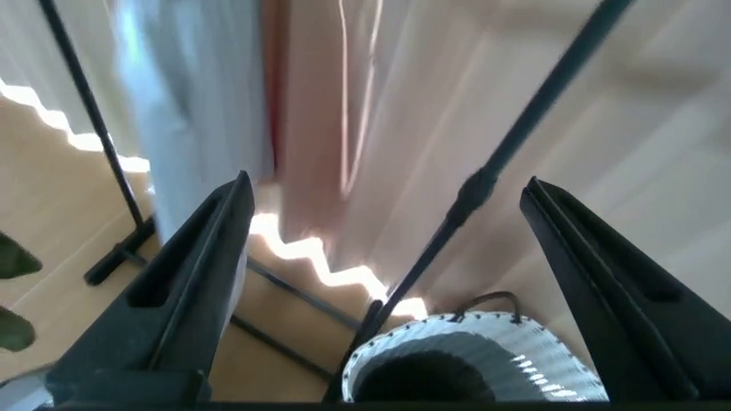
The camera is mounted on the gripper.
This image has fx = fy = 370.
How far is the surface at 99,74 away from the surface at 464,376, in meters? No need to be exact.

1.10 m.

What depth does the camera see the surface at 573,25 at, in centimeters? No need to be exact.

41 cm.

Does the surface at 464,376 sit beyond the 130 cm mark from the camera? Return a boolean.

False

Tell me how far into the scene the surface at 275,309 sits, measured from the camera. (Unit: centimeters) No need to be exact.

105 cm.

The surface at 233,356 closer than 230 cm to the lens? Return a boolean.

True

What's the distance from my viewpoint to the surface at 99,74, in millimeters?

804 mm.

